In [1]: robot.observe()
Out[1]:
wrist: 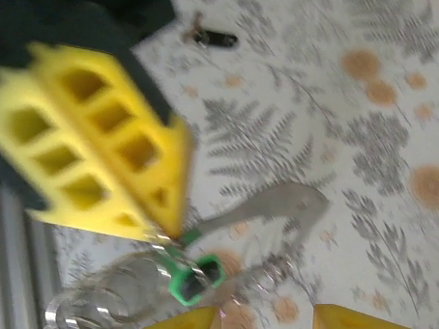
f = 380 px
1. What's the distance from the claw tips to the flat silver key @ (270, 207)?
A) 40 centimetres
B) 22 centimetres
B
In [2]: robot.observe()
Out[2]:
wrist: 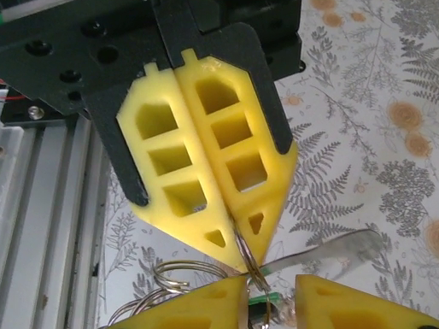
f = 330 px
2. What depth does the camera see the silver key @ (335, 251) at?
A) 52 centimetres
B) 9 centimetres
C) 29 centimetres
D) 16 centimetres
C
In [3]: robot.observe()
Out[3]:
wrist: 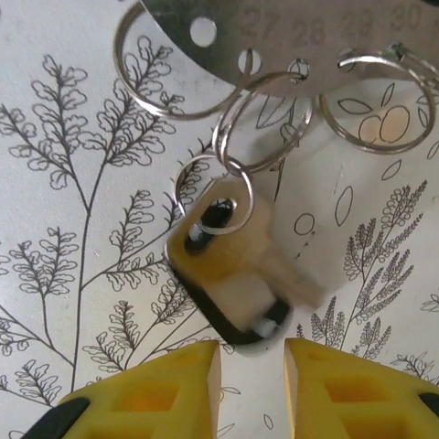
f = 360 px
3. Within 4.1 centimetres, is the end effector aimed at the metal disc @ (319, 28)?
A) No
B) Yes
A
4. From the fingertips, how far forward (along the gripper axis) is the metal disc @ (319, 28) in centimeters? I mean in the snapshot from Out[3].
1 centimetre.
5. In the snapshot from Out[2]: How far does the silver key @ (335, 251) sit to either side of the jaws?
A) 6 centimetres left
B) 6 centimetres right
B
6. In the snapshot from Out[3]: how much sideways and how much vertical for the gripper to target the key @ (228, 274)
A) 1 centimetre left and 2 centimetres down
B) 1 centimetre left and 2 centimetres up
B
